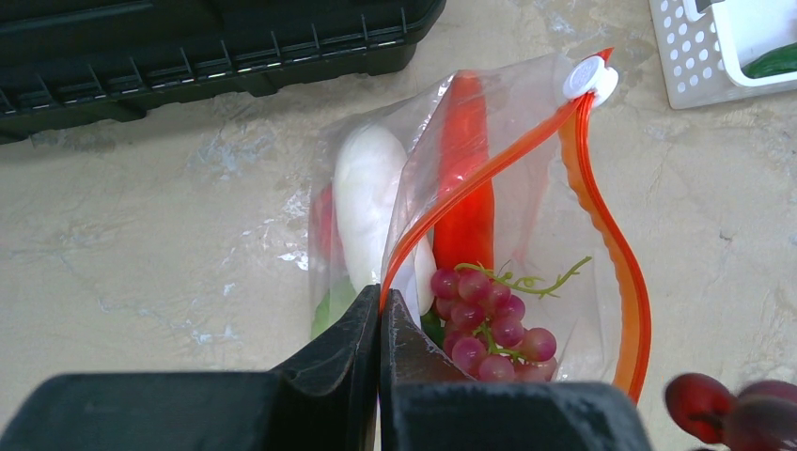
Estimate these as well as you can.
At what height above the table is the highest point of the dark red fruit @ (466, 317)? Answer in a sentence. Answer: Its top is 14 cm up.
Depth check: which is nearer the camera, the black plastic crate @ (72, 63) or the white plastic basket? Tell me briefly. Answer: the black plastic crate
